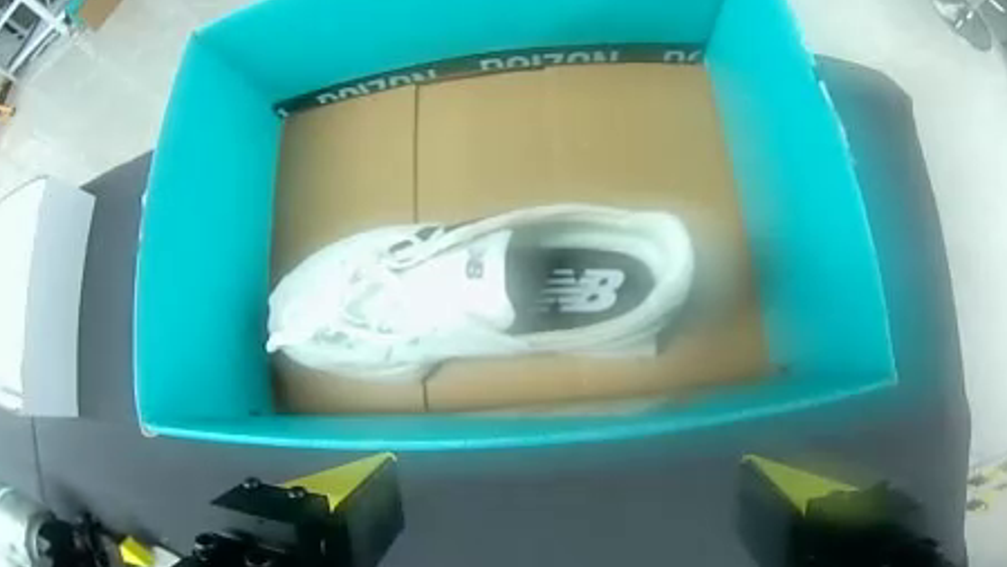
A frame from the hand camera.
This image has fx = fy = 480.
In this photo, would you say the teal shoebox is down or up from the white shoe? up
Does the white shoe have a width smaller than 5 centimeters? No
